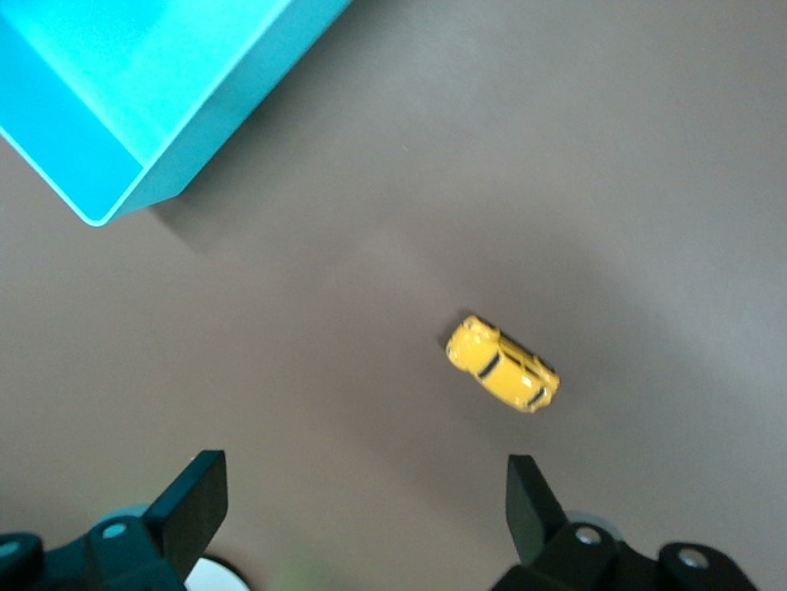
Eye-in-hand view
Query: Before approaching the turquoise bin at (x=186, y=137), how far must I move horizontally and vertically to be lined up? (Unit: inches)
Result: 5.6 to the left / 6.4 up
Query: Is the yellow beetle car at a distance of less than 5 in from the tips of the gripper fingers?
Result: no
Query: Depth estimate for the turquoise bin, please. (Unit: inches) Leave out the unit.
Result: 13.4
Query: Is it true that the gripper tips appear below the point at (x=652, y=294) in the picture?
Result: yes
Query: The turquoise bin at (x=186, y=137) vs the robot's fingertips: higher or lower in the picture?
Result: higher
